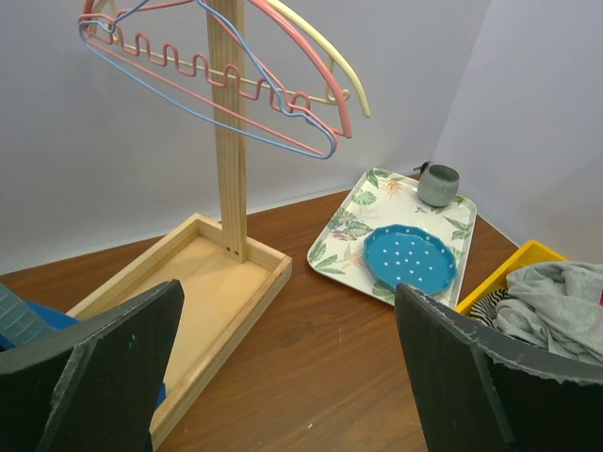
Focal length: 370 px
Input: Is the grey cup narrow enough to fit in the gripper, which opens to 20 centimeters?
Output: Yes.
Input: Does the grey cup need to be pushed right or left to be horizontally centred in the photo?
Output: Left.
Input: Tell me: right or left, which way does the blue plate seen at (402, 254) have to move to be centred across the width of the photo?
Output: Left.
